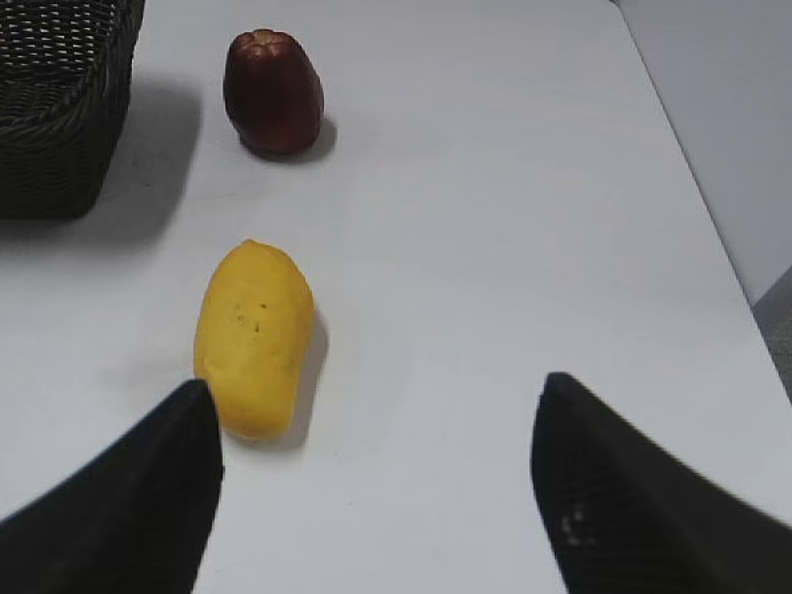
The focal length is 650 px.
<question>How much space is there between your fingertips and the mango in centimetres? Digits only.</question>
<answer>23.3</answer>
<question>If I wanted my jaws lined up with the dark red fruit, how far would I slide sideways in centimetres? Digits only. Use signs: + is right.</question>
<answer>-7.0</answer>
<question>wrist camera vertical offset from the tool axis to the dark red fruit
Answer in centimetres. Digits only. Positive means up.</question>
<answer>+1.2</answer>
